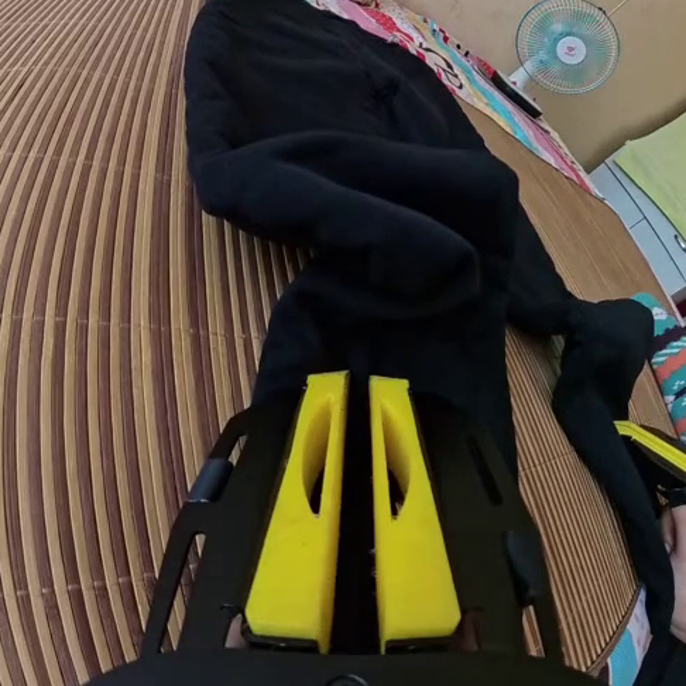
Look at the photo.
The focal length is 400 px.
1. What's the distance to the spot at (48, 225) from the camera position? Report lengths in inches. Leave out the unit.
6.4
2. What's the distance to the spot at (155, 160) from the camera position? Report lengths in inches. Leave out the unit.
8.7
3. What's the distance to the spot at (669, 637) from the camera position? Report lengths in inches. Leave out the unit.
9.0
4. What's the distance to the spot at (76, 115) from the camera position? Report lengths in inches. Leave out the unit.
8.1
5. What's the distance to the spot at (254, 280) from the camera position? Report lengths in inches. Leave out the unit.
8.3
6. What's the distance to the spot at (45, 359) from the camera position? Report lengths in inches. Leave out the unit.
5.3
